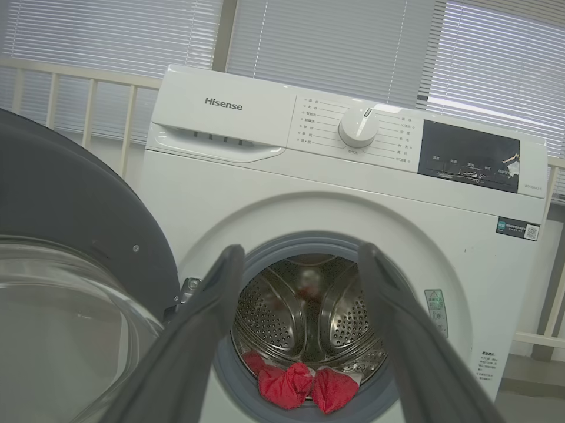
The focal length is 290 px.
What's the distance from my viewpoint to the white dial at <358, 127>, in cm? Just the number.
39.1

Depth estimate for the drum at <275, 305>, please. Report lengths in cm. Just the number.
79.6

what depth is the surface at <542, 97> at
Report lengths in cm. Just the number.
108.7

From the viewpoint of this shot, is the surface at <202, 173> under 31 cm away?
no

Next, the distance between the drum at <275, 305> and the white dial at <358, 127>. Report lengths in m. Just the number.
0.567

